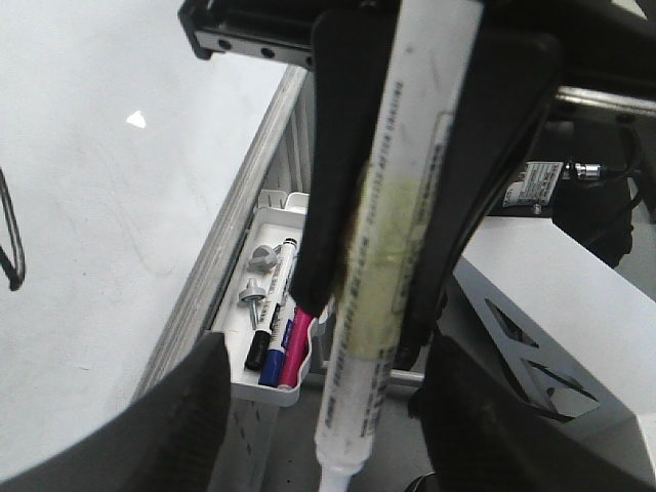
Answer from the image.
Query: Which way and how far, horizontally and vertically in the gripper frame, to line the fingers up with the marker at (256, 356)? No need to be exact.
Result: The sideways and vertical offset from the gripper's axis to the marker at (256, 356) is 6 cm to the left and 19 cm down.
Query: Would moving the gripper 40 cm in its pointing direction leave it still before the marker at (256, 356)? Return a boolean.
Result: false
